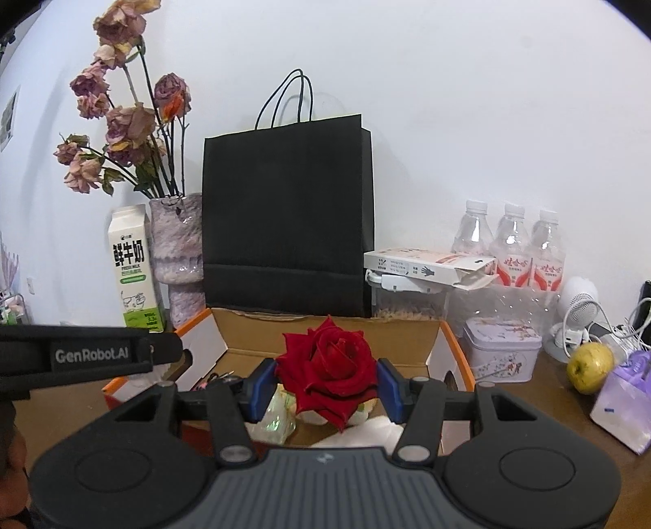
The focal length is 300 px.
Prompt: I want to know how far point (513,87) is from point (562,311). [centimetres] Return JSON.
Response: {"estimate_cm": 36.2}

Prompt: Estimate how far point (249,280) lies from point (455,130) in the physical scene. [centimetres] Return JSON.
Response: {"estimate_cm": 38.8}

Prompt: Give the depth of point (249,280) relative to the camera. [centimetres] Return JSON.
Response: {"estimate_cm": 42.8}

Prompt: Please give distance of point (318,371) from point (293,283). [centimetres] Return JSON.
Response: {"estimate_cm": 28.8}

